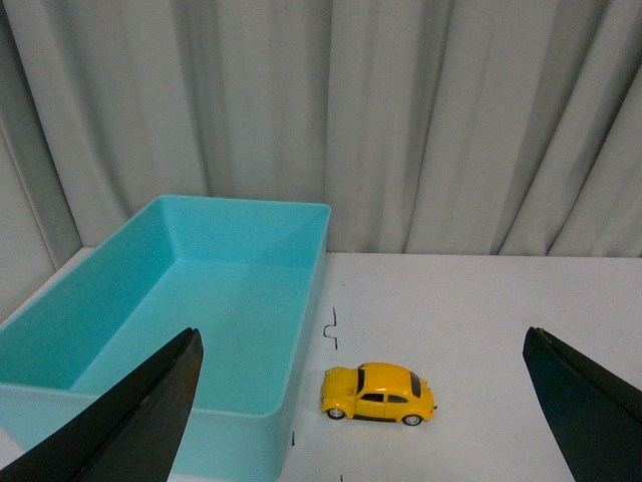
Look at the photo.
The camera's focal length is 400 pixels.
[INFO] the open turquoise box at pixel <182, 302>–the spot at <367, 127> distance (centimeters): 32.5
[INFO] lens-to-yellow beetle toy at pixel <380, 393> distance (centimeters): 35.5
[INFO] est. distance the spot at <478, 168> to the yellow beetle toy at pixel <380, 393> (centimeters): 33.0
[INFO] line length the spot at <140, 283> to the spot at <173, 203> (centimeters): 11.5
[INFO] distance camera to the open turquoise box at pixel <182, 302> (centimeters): 51.4
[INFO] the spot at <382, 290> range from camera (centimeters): 54.5
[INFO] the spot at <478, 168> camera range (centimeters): 52.8
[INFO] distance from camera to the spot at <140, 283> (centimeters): 51.2
